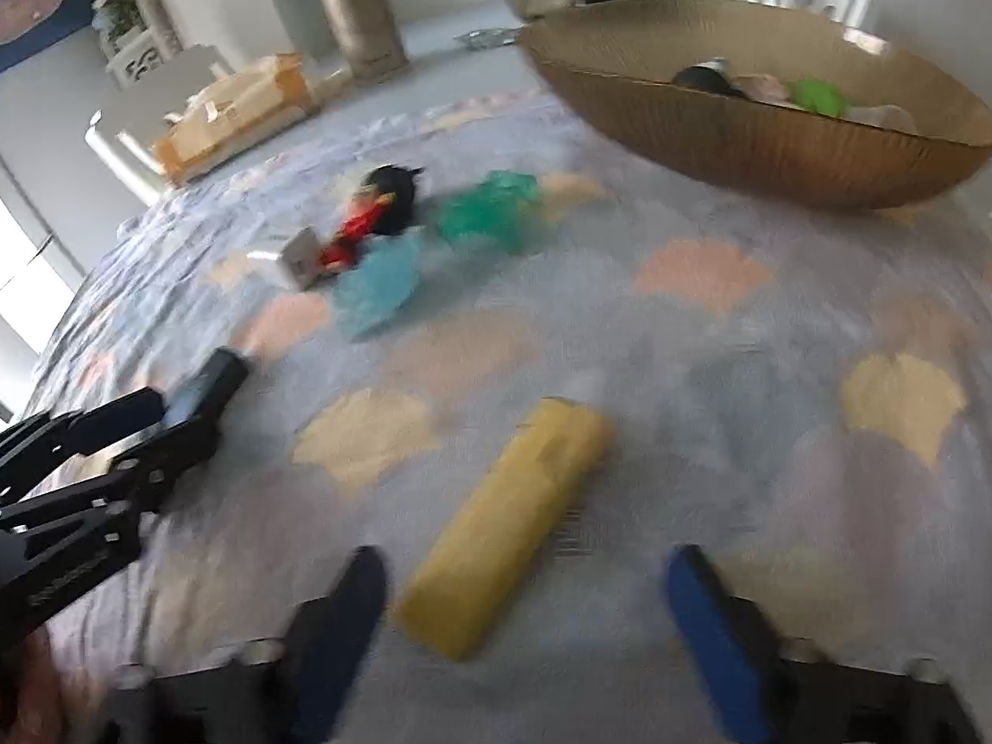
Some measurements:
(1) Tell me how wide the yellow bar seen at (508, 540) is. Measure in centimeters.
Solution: 2.5
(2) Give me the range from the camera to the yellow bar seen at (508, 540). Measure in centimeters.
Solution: 12.3
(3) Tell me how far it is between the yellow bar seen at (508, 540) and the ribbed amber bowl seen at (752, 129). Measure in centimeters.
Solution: 14.8
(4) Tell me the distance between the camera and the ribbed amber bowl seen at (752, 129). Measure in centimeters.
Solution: 12.2
